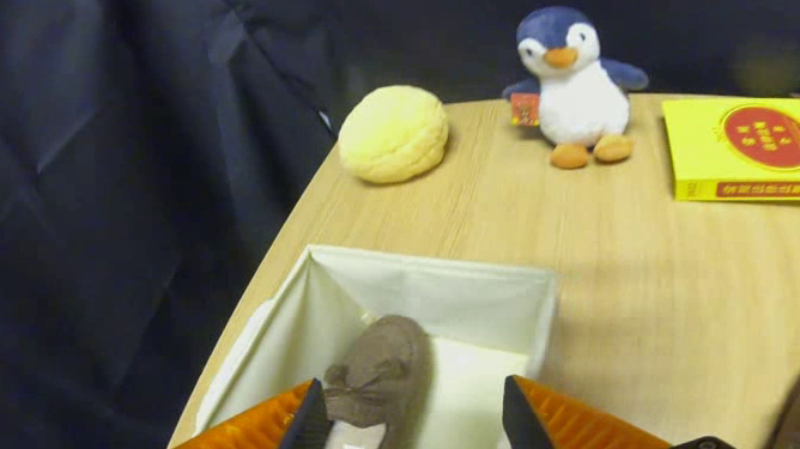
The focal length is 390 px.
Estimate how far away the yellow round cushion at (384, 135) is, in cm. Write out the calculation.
Actual size ≈ 14.9 cm
Edges: (339, 135), (448, 135)
Size in pixels = 448 − 339 = 109 px
Distance = focal length × actual size / size in pixels = 390 × 14.9 / 109 = 53.3 cm
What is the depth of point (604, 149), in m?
0.435
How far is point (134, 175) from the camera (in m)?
0.649
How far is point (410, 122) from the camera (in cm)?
49.3
